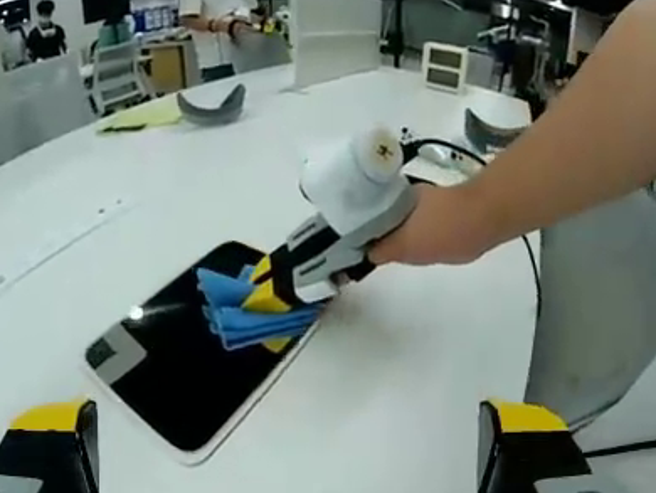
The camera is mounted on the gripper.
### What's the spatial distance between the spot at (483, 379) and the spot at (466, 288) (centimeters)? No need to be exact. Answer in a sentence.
My estimate is 12 cm.

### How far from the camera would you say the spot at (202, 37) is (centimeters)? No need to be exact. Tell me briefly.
Around 137 cm.

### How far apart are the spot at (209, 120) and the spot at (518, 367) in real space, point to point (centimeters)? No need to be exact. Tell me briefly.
Estimated: 80 cm.

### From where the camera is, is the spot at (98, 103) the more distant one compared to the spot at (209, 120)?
yes

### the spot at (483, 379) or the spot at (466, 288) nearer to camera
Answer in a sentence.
The closer one is the spot at (483, 379).

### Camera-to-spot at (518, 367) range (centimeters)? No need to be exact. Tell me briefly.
Approximately 31 cm.

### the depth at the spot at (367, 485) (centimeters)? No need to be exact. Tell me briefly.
About 22 cm from the camera.

